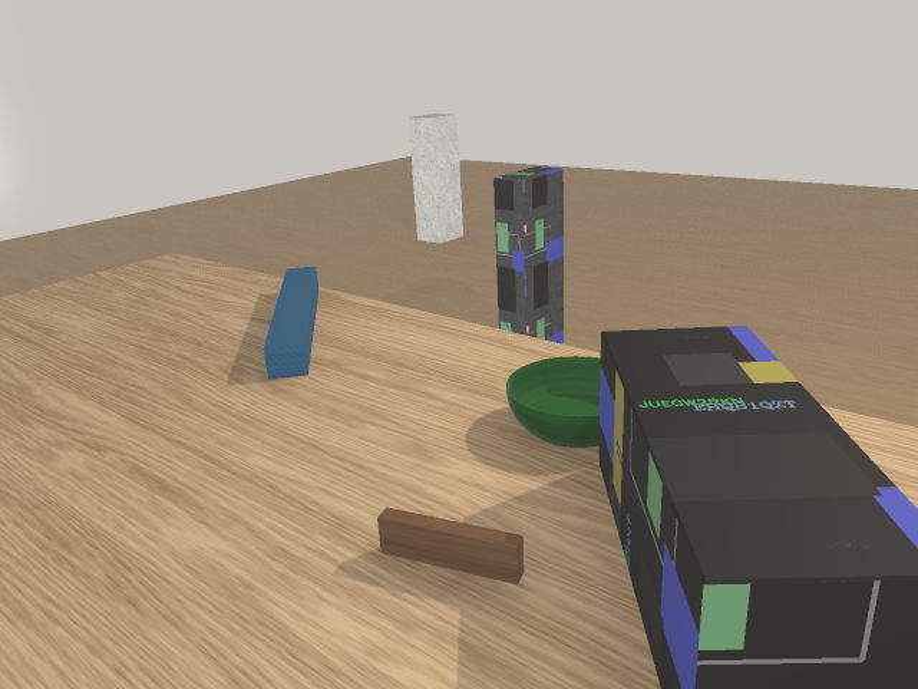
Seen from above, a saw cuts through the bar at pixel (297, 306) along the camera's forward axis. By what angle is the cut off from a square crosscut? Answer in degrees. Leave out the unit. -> 82
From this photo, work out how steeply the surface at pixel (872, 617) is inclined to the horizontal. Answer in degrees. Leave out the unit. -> 90
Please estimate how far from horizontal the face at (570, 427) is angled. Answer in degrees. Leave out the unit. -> 81
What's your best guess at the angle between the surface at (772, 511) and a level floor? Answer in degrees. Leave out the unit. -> 0
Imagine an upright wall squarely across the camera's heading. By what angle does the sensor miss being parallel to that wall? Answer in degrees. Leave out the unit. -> 22
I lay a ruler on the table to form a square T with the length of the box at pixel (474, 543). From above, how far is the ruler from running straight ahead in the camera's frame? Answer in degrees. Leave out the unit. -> 23
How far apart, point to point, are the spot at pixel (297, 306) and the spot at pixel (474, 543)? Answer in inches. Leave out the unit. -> 12.6
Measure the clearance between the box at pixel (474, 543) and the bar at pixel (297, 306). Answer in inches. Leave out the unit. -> 7.9
